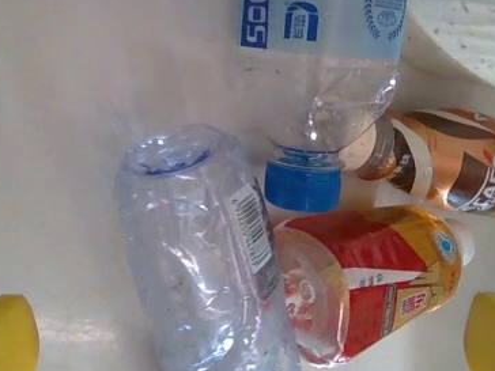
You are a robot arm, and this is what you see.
**Quick one, camera's view: which side of the brown-label bottle at pixel column 463, row 161 is closer to the gripper, right or left?**
left

**Would cropping away the right half of this picture keep the brown-label bottle at pixel column 463, row 161 in view?**
no

